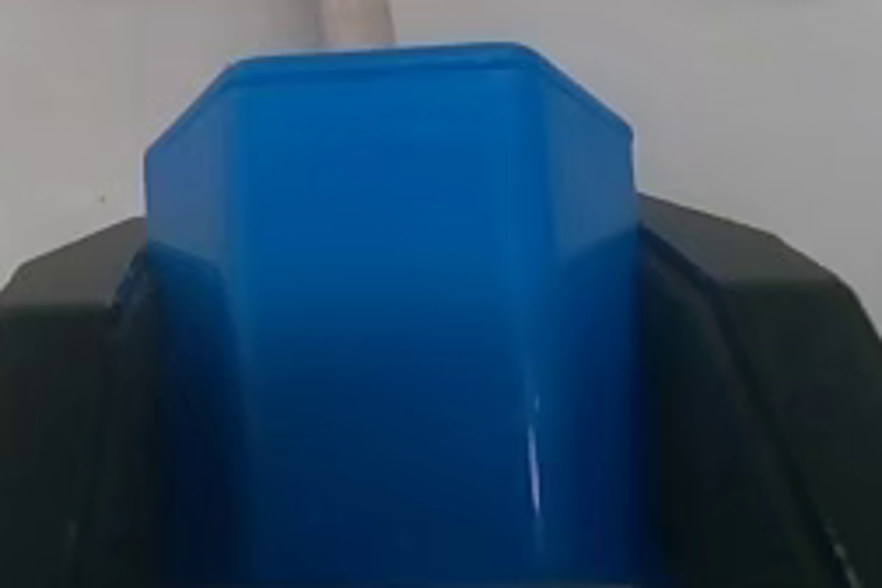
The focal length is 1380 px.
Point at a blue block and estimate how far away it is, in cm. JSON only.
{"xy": [393, 232], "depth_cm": 7.8}
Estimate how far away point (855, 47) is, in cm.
10.9
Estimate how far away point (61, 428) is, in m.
0.068
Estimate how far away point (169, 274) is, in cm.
8.8
